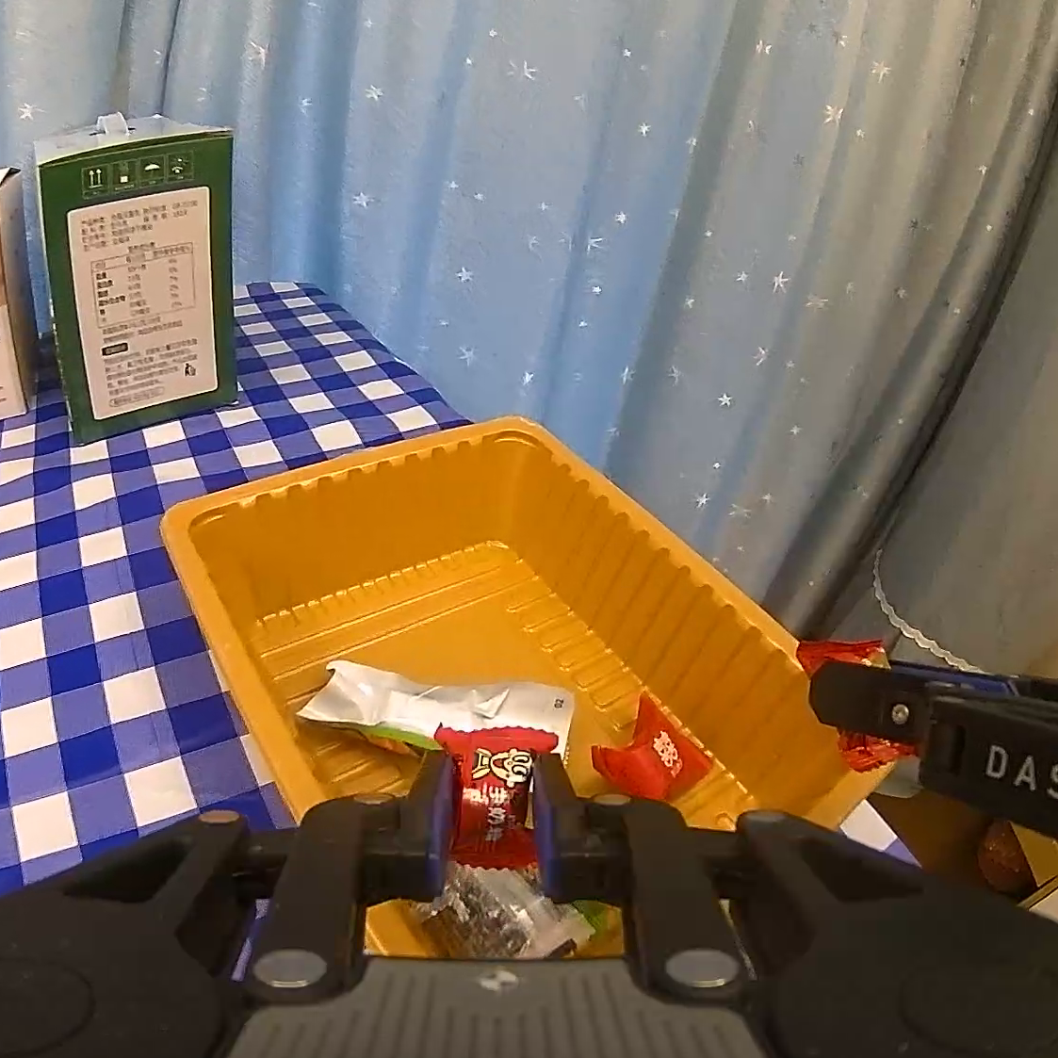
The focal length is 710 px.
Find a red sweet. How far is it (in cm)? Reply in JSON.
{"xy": [496, 758], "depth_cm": 14.9}
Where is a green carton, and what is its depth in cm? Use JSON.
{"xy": [136, 202], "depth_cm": 33.7}
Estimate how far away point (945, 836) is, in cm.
116.7
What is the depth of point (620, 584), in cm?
34.8
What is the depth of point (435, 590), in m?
0.370
